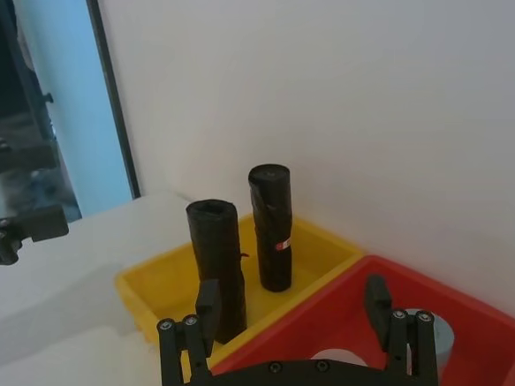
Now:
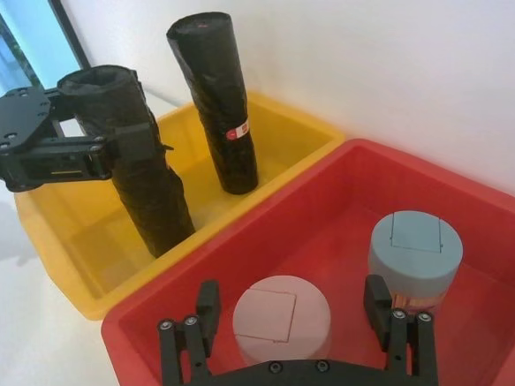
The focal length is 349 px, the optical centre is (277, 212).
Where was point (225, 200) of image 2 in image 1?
[268, 296]
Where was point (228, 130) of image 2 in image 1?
[277, 243]
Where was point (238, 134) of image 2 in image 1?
[283, 246]
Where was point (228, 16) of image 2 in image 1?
[287, 169]
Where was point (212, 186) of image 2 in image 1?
[253, 284]
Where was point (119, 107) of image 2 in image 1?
[225, 229]
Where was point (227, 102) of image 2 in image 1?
[280, 224]
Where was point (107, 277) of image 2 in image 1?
hidden
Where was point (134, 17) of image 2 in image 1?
[194, 149]
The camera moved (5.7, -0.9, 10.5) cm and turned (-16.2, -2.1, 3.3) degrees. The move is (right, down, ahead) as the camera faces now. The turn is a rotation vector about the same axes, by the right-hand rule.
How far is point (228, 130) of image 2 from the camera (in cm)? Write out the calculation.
Match in image 1: (277, 243)
Lens distortion: small
With the camera's turn undone = (277, 243) rotated by (16.2, 2.1, -3.3) degrees = (289, 143)
Disparity in x = 289 - 228 = 61 px
Pixels from centre = 289 - 277 = 12 px
Depth = (focal length * move right - pixels from centre * move ahead) / disparity = (349 * 5.7 - 12 * 10.5) / 61 = (1989.3 - 126) / 61 = 1863.3 / 61 = 30.5 cm
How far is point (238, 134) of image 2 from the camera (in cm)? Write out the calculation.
Match in image 1: (283, 246)
Lens distortion: small
With the camera's turn undone = (283, 246) rotated by (16.2, 2.1, -3.3) degrees = (295, 146)
Disparity in x = 295 - 238 = 57 px
Pixels from centre = 295 - 277 = 18 px
Depth = (focal length * move right - pixels from centre * move ahead) / disparity = (349 * 5.7 - 18 * 10.5) / 57 = (1989.3 - 189) / 57 = 1800.3 / 57 = 31.6 cm
